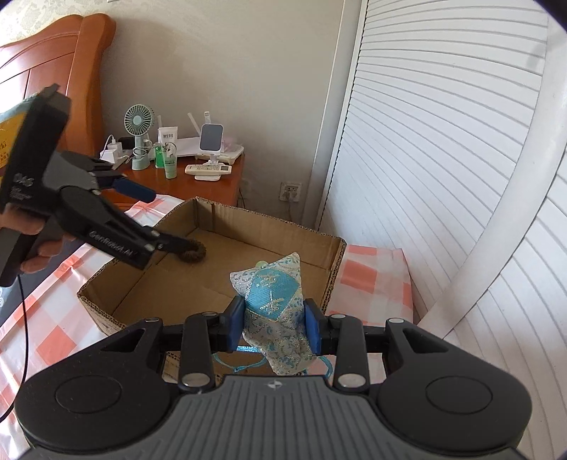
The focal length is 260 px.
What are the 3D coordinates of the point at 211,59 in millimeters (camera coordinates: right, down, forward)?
(-213, -629, 728)

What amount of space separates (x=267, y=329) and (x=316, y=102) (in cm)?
91.9

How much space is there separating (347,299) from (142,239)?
291 millimetres

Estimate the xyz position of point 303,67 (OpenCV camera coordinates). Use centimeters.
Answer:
(10.2, -60.5, 76.1)

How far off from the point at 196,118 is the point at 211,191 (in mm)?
384

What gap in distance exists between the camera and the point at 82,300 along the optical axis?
0.747 ft

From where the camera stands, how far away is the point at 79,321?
0.938 feet

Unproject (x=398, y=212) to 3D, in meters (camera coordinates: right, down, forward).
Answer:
(0.257, -0.062, 0.500)

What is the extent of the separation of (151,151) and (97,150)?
0.205 meters

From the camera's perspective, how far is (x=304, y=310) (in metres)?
0.124

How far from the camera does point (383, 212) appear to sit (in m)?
0.564

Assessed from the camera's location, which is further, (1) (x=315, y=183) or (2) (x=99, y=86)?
(1) (x=315, y=183)

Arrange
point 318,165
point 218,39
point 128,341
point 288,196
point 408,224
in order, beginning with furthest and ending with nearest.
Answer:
point 288,196 > point 318,165 > point 218,39 > point 408,224 > point 128,341

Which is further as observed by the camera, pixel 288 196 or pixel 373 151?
pixel 288 196

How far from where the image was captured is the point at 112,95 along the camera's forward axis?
74.9 cm

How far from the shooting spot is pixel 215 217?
1.383 ft

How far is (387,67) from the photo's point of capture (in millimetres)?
503

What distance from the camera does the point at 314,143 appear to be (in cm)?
94.7

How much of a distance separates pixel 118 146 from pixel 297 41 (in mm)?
691

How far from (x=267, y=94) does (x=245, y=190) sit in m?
0.408

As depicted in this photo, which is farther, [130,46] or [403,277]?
[130,46]

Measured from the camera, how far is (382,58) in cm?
52.2

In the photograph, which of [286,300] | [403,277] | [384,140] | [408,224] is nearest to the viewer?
[286,300]
